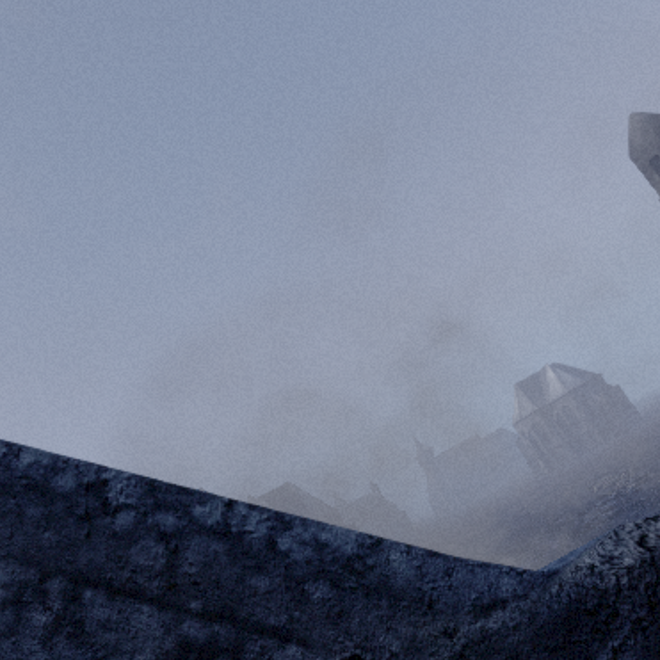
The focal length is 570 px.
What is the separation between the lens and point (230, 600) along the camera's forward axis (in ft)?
4.51

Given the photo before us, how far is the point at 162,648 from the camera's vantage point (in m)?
1.34

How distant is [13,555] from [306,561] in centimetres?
78

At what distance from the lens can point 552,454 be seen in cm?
7163

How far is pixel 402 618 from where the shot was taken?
1351mm

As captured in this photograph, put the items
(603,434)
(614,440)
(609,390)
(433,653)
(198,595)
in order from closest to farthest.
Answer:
(433,653) < (198,595) < (614,440) < (603,434) < (609,390)

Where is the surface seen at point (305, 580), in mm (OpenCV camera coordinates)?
(-66, 664, 1408)

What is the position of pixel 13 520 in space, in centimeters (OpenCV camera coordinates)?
(-86, 53, 148)

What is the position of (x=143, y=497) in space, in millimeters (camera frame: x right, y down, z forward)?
(-531, 485, 1560)

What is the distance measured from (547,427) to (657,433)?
27.9m

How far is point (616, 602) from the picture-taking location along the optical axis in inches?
53.2

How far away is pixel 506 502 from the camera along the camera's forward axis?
60325 millimetres

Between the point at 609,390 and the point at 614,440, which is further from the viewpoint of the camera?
the point at 609,390

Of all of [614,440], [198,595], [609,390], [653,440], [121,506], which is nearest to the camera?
[198,595]

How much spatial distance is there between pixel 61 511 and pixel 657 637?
158 centimetres

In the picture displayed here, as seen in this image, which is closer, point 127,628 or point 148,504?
point 127,628

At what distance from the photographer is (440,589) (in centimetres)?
141

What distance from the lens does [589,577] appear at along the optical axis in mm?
1399

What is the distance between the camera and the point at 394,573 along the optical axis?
1.44 metres

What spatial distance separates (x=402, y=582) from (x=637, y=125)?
27.0 meters

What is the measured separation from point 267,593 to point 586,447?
251ft

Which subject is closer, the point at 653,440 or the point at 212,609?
the point at 212,609

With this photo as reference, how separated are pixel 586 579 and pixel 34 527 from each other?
147 centimetres
